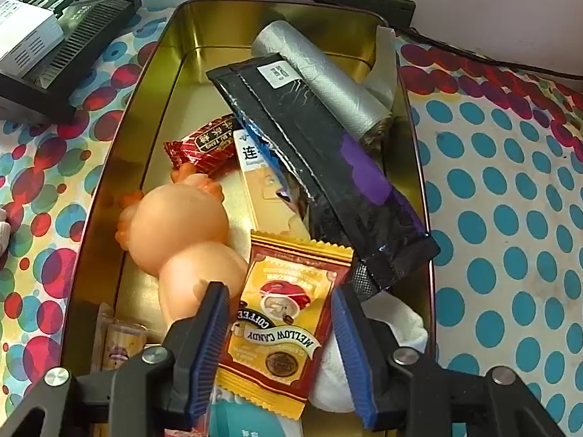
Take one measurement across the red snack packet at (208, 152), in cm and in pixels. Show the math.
Physical size ~ 2.8 cm
Opposite edges: (197, 129), (217, 171)
Size in the image = sqrt((217 - 197)**2 + (171 - 129)**2) = 47 px
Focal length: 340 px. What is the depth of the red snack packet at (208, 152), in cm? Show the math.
Depth = focal length * physical size / size in the image = 340 * 2.8 / 47 = 20.3 cm
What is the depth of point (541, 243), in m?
0.196
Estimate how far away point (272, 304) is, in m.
0.127
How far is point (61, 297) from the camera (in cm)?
17.2
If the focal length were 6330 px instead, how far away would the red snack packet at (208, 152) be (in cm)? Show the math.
Depth = focal length * physical size / size in the image = 6330 * 2.8 / 47 = 377.1 cm
